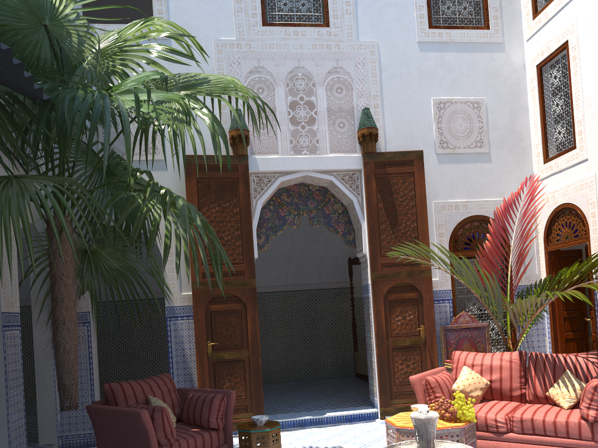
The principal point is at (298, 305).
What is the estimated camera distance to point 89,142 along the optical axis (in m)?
2.47

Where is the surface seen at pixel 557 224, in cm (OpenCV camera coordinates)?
(245, -76, 485)

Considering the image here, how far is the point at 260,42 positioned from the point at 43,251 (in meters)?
2.74

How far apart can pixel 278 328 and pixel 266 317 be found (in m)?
0.24

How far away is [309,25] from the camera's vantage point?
485cm

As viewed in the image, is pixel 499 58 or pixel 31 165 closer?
pixel 31 165

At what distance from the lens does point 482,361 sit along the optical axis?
381 centimetres

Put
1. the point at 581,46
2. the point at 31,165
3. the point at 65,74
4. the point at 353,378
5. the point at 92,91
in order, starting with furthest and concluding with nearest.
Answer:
the point at 353,378, the point at 581,46, the point at 31,165, the point at 65,74, the point at 92,91

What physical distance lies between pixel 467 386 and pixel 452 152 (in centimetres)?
250

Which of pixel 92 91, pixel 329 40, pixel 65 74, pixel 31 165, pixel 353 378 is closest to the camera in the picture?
pixel 92 91

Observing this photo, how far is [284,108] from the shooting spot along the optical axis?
479cm

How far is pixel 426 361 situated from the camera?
15.8 feet

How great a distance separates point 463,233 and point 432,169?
694mm

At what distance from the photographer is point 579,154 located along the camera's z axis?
4.46 m

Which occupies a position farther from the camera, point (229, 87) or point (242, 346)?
point (242, 346)

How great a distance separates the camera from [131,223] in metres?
4.37

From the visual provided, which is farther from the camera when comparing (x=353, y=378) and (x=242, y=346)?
(x=353, y=378)

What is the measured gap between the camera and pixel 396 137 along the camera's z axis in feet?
16.2

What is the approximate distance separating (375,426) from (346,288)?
333 centimetres

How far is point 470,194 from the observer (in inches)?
198

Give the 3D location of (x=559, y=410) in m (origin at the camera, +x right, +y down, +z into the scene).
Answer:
(1.67, 0.68, 3.28)

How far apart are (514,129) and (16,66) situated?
14.9 feet

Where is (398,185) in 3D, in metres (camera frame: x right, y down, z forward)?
(0.94, -1.12, 4.83)
